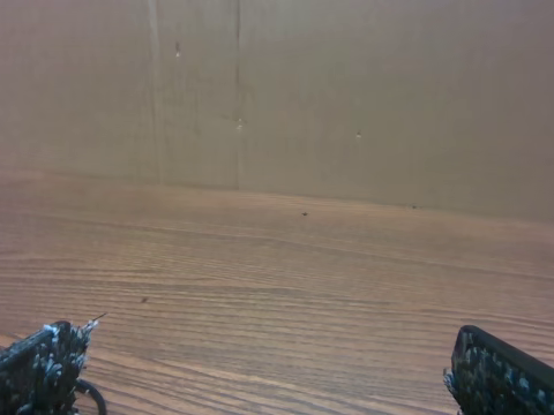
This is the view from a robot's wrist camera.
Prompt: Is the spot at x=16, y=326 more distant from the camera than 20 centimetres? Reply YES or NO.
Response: YES

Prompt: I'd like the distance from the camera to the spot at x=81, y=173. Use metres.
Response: 0.698

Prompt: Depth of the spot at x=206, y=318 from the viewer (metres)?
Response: 0.365

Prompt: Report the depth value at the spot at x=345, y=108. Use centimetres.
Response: 57.5

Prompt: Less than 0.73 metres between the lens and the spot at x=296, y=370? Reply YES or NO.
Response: YES

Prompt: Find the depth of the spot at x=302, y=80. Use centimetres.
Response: 57.0

